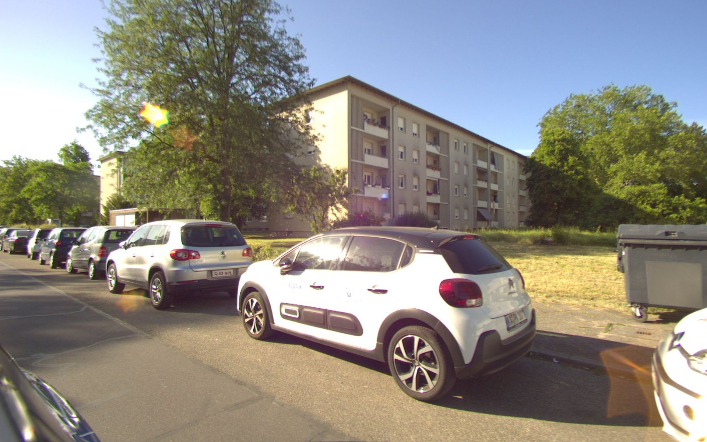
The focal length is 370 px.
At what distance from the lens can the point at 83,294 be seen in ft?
27.0

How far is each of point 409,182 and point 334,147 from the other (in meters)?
9.65

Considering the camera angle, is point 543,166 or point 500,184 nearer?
point 543,166

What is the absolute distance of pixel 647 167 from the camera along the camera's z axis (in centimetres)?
4779

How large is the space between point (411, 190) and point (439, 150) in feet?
26.6

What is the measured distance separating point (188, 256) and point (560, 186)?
40312 millimetres

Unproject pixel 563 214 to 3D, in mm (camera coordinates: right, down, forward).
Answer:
(25062, -607, 42806)

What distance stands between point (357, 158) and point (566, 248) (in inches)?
731

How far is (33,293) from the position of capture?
8430 mm

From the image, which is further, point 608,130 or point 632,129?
point 608,130

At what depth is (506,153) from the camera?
58609 mm

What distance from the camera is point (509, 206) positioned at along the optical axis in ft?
194

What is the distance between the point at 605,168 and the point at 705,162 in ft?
35.1

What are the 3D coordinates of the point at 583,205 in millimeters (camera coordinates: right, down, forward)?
(24639, -1412, 38364)

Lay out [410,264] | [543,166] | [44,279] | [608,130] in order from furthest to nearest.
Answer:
1. [608,130]
2. [543,166]
3. [44,279]
4. [410,264]

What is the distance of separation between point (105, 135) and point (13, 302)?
16.7 m

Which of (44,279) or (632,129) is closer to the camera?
(44,279)

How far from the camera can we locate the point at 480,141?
5084 cm

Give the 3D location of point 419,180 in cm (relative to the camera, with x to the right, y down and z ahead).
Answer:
(749, -404, 3852)

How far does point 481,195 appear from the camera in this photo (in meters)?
53.3

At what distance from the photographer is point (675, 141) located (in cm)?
4818

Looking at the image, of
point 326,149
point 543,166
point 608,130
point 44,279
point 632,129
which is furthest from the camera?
point 608,130

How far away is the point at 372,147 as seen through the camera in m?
35.1
